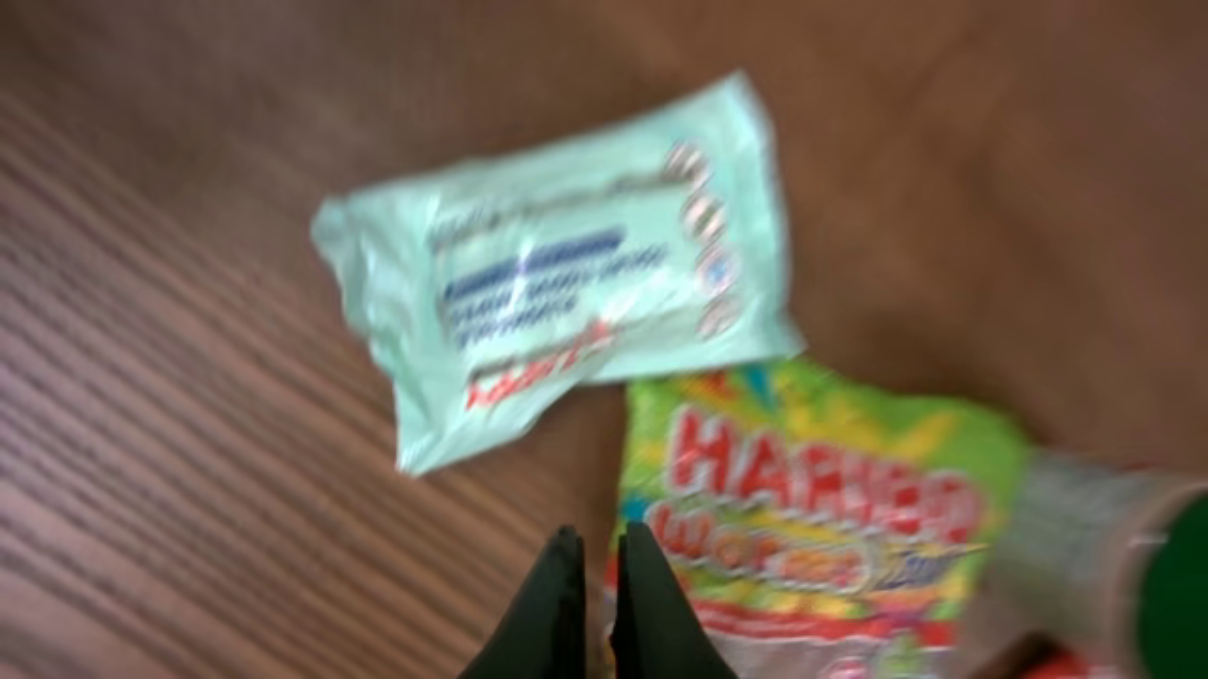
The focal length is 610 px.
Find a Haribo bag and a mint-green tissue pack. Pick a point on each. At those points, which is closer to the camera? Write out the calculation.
Haribo bag: at (831, 498), depth ≈ 18.8 cm
Mint-green tissue pack: at (569, 266), depth ≈ 16.7 cm
Compare the depths: 16.7 < 18.8
Closer: mint-green tissue pack
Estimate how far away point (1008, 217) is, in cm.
22.8
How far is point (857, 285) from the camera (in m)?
0.216
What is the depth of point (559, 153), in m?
0.170
